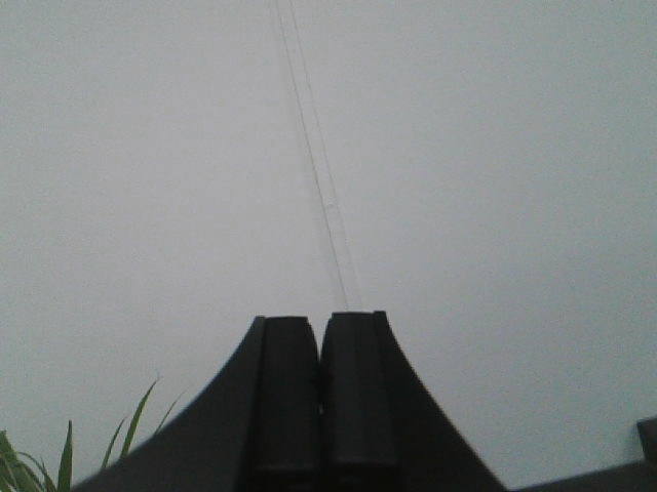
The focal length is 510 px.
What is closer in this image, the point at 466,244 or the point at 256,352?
the point at 256,352

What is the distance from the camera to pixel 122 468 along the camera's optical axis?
0.066m

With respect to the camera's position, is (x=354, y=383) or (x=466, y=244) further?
(x=466, y=244)

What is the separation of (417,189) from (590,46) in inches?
16.83

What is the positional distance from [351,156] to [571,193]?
1.335ft

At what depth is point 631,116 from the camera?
0.949 meters

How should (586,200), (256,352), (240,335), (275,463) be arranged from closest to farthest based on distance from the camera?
(275,463) → (256,352) → (240,335) → (586,200)

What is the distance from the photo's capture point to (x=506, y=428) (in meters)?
0.896

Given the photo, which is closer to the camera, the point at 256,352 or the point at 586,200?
the point at 256,352

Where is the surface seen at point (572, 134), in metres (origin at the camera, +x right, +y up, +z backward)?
(0.471, 0.166, -0.946)

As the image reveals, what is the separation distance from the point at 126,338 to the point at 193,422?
90.7cm

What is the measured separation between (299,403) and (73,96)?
1007 mm

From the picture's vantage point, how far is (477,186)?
3.075ft

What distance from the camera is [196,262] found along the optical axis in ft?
3.023

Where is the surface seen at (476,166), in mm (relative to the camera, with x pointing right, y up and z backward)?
(295, 107, -940)

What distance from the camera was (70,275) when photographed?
918 millimetres

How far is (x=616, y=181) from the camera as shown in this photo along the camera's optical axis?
0.938 m

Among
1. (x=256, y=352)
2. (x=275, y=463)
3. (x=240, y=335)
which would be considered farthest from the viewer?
(x=240, y=335)

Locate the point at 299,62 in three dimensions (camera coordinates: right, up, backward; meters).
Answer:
(-0.034, 0.304, -0.949)

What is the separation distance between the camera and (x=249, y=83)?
0.953 metres

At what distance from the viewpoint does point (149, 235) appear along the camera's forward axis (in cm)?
92.5

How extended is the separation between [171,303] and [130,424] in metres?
0.209

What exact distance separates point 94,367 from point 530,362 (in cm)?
77.0
